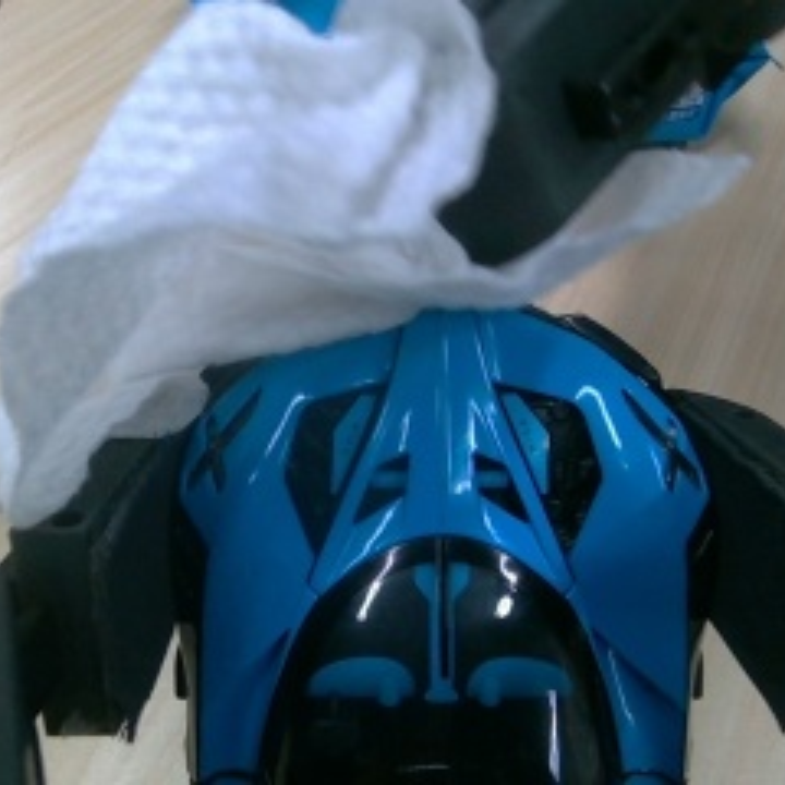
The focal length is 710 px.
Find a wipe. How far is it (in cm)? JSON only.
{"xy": [240, 240], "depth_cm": 7.7}
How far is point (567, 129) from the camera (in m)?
0.083
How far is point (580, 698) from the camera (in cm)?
7.1
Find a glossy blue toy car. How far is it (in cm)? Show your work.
Location: (443, 485)
Edge pixels: (181, 547), (698, 547)
Span in pixels = 698 - 181 = 517 px
Physical span ~ 5.7 cm
Depth = focal length * physical span / span in pixels = 710 * 5.7 / 517 = 7.8 cm
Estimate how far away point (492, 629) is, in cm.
7.1
